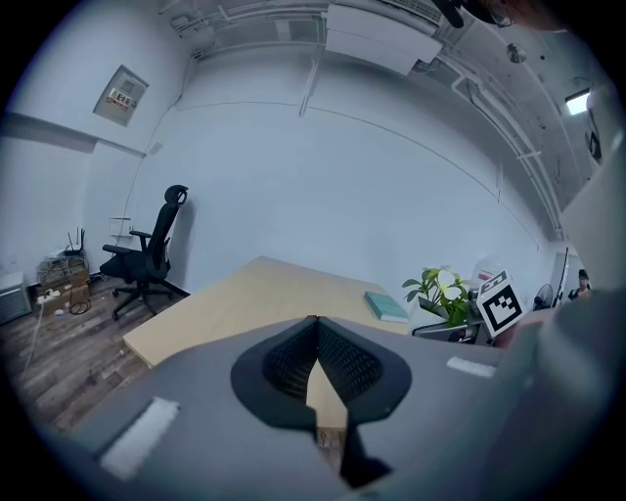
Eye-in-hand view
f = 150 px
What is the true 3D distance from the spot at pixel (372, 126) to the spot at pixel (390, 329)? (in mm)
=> My estimate is 1461 mm.
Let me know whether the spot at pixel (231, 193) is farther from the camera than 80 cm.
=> yes
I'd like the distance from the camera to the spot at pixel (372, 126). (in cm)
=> Around 100.4 cm.
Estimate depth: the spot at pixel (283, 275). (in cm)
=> Around 83.6 cm.
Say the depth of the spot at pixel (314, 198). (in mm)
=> Depth: 1094 mm.
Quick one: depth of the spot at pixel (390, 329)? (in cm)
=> Approximately 52.4 cm.
